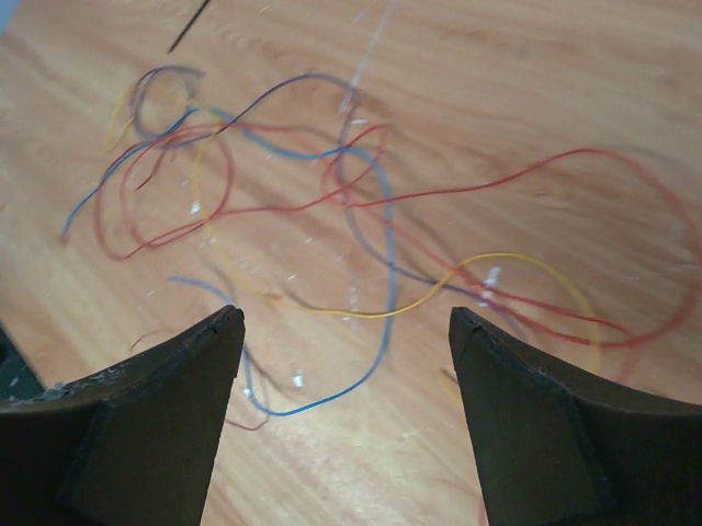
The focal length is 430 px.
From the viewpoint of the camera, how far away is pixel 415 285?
281mm

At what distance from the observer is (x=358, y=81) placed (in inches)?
13.05

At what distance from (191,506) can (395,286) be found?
0.20 m

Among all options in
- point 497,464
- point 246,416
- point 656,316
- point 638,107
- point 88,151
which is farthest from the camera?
point 88,151

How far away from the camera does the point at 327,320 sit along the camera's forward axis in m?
0.30

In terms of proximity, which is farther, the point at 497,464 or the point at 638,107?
the point at 638,107

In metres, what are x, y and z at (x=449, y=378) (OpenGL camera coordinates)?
(0.062, -0.073, -0.261)

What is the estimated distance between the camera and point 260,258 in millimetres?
334

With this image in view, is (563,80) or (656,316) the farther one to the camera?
(563,80)

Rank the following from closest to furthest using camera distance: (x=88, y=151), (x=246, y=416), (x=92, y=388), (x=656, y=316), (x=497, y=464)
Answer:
(x=92, y=388), (x=497, y=464), (x=656, y=316), (x=246, y=416), (x=88, y=151)

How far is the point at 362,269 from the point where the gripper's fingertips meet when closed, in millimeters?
151

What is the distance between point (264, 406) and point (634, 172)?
28.1cm

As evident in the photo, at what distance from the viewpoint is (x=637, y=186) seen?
0.24 m

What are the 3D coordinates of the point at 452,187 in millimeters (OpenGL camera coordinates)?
(70, 48, -284)

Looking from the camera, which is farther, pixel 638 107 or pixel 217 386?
pixel 638 107

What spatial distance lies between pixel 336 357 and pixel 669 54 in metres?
0.28

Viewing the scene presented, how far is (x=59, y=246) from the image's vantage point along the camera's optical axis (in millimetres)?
437

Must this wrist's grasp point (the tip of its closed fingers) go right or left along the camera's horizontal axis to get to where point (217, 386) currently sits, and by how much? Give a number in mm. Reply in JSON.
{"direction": "left", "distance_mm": 30}

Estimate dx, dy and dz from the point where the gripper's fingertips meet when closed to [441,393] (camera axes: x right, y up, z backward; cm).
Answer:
(6.4, -6.2, -11.1)

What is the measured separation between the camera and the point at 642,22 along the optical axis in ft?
0.85

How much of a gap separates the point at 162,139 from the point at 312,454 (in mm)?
314

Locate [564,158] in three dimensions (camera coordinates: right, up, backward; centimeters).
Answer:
(13.3, 6.3, -26.0)

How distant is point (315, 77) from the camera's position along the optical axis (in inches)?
13.73

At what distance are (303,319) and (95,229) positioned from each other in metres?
0.26

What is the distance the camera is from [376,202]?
0.30m

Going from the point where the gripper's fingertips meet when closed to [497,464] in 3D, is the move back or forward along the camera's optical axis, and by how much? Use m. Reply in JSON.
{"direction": "back", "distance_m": 0.043}

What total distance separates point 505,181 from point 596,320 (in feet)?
0.32
